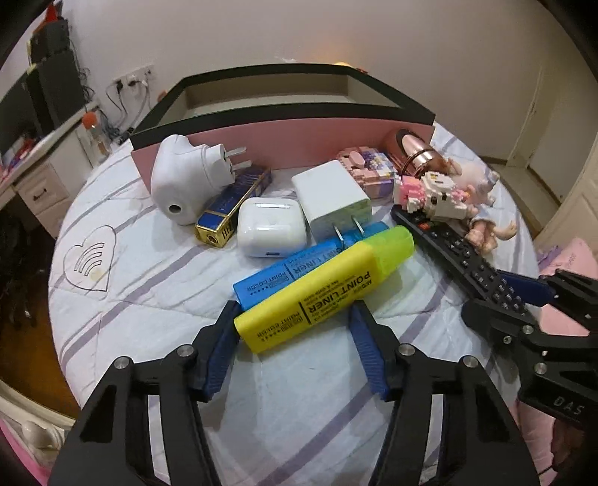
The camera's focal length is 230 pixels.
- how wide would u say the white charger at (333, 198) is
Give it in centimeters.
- ~3.8cm
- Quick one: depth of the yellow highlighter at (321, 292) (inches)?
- ~4.0in
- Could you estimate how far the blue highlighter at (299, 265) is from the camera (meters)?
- ~0.120m
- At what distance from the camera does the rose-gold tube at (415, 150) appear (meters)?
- ~0.163m
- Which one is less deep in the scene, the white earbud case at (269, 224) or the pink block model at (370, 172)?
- The white earbud case
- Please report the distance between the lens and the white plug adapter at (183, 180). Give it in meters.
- ~0.127m
